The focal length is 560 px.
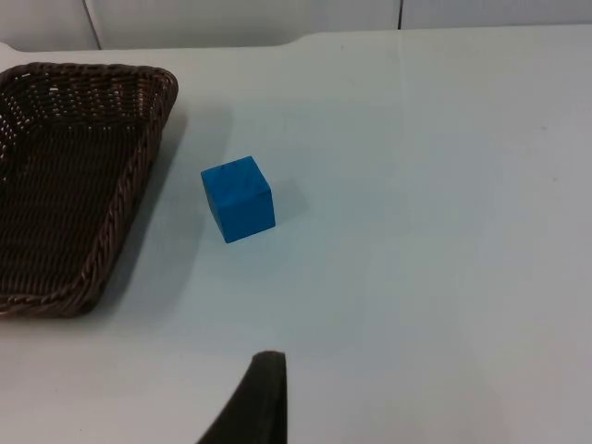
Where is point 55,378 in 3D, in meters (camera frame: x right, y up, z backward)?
(-0.181, -0.107, -0.431)

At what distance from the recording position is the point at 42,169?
570 millimetres

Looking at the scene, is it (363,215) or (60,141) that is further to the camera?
(60,141)

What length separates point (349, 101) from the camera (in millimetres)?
638

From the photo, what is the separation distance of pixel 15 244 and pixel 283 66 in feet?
1.206

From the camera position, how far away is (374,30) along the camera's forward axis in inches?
28.75

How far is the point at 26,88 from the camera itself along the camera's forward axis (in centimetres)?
58.1

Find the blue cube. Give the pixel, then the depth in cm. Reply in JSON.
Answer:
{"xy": [239, 198], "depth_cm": 47.5}

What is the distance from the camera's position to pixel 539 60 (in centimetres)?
66.8

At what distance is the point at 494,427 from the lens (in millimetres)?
387

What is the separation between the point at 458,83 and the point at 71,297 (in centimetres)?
47.5

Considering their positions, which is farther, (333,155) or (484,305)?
(333,155)

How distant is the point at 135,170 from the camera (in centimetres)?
48.5

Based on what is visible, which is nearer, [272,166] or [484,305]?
[484,305]

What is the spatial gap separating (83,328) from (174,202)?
0.150 m

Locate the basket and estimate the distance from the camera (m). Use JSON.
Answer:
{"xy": [75, 185], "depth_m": 0.552}

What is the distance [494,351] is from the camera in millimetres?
424

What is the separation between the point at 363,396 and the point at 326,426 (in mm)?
35

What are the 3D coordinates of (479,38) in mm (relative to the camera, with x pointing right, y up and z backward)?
(229, 248, -706)
